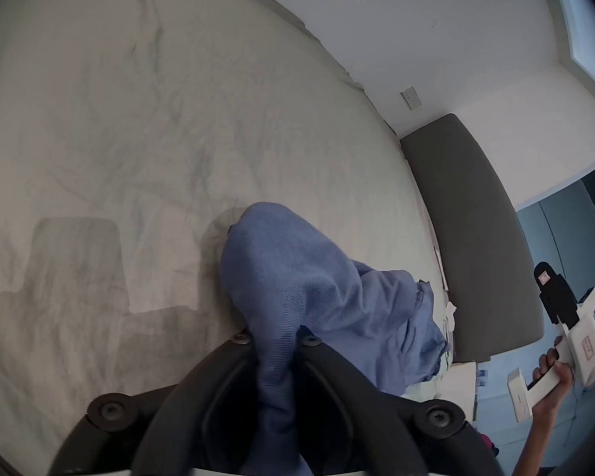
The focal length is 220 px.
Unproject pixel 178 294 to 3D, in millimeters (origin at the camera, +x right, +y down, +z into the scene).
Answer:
(-58, 28, 94)

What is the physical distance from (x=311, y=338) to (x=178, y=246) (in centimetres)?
8.0

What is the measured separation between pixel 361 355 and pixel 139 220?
0.174 metres

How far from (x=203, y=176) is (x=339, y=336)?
141 mm

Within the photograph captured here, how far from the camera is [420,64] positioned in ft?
2.933

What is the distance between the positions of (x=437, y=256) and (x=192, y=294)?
3.483 ft

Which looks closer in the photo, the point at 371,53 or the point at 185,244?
the point at 185,244

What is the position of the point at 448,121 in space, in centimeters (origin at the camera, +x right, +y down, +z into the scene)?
(106.5, -78.6, 112.8)

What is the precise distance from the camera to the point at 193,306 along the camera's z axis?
0.323 ft

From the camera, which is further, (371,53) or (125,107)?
(371,53)

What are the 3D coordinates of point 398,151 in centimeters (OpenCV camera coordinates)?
(57.9, -48.4, 108.7)

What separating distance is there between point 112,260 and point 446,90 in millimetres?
1758

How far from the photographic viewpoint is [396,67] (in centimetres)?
94.8

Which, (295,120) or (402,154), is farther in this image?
(402,154)

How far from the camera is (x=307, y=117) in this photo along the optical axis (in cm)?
27.6

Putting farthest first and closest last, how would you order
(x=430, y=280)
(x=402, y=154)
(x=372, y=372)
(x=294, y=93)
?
1. (x=402, y=154)
2. (x=430, y=280)
3. (x=294, y=93)
4. (x=372, y=372)

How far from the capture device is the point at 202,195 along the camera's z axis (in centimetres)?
12.0

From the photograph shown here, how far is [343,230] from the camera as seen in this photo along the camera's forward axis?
243 millimetres

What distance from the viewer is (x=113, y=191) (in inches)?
3.11

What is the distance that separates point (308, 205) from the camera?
0.204 m

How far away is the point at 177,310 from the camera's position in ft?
0.299

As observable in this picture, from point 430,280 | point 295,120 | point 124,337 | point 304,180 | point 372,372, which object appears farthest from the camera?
point 430,280

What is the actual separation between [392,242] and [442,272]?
0.770m
